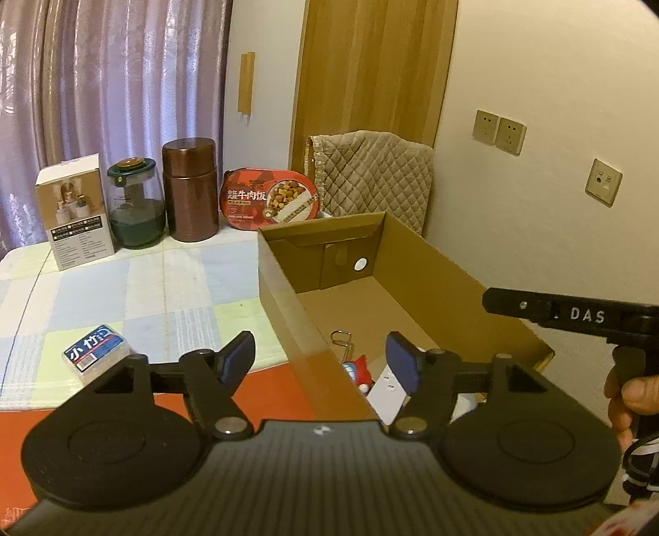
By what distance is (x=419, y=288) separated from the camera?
44.4cm

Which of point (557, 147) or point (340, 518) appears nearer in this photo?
point (340, 518)

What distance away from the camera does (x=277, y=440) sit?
0.056 meters

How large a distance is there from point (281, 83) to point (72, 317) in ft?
2.269

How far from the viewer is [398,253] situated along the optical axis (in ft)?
1.557

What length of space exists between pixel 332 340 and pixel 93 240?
47.2 cm

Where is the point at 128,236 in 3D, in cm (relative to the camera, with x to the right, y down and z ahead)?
(-37.5, -5.1, 51.0)

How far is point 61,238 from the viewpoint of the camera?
0.414 meters

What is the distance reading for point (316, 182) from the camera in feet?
2.322

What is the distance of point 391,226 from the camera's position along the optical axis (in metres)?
0.475

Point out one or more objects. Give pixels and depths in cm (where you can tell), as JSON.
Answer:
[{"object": "brown canister", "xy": [190, 189], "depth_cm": 53.1}, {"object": "white carton", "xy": [74, 218], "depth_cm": 41.9}, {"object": "red mat", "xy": [268, 396], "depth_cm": 33.4}, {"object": "green glass jar", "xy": [134, 206]}, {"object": "small blue-labelled pack", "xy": [97, 353], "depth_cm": 28.1}, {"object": "open cardboard box", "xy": [284, 288], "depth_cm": 32.1}]

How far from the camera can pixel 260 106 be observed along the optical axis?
2.719 feet

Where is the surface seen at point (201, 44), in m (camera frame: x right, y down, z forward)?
(-0.544, -0.978, 1.048)

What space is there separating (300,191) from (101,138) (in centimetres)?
112.2

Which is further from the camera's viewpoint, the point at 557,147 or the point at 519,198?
the point at 519,198

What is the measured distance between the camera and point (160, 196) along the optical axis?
54.1 centimetres

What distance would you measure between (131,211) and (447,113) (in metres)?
0.908
